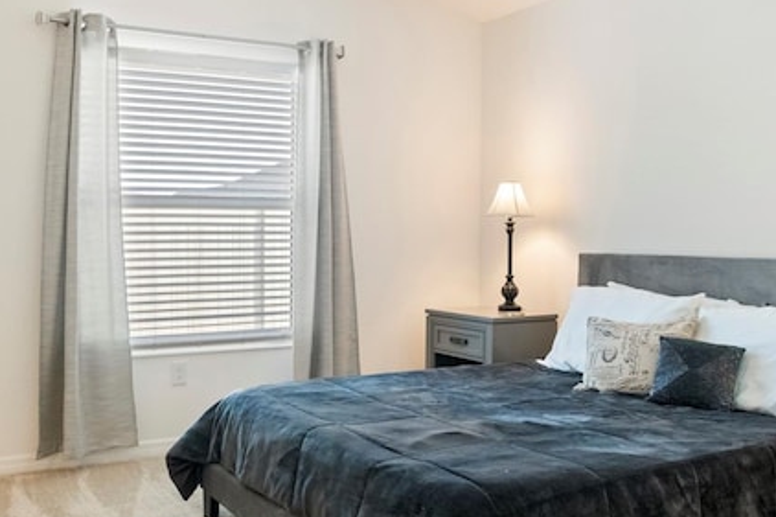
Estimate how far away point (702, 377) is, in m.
2.902
